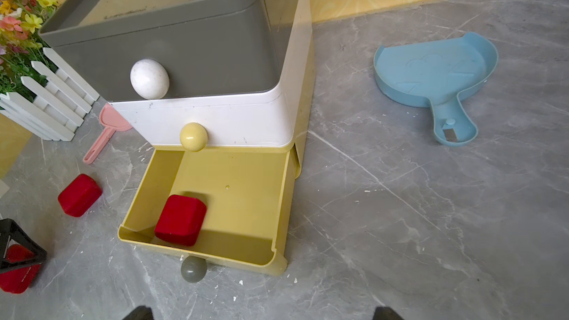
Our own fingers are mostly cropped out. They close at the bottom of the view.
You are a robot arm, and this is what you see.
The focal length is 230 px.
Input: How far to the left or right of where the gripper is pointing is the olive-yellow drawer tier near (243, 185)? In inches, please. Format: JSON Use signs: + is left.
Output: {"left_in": 0.9}
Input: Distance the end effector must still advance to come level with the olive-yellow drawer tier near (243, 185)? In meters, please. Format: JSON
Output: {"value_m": 0.233}
